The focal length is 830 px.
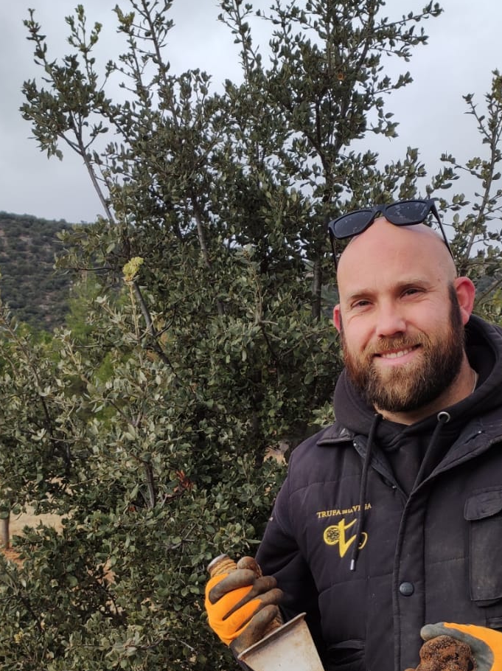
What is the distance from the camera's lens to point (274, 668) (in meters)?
2.18

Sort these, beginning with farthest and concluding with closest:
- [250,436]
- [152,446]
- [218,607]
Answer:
[250,436]
[152,446]
[218,607]

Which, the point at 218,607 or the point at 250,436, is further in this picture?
the point at 250,436

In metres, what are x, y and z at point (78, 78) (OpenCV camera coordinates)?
(-0.70, -1.01, 3.46)

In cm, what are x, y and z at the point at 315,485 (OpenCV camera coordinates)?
(19, 45, 245)

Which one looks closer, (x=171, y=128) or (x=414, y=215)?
(x=414, y=215)

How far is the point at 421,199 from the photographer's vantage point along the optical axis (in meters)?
2.55

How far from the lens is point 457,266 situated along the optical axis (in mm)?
3640

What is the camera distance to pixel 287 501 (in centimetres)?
254

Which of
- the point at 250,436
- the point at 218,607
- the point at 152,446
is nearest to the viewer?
the point at 218,607

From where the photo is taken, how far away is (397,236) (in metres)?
2.45

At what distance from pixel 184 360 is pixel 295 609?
111cm

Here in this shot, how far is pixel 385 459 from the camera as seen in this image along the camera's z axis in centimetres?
234

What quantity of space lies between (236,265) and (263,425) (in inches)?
25.8

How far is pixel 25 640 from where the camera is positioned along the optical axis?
3.23 metres

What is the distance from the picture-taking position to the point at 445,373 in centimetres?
233

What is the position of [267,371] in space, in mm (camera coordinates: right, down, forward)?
(60, 148, 3274)

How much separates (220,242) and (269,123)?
0.55 m

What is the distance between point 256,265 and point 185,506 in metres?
0.93

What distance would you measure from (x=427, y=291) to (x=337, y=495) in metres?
0.62

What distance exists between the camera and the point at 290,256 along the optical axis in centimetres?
360

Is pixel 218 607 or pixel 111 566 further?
pixel 111 566

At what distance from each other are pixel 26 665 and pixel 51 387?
1164mm
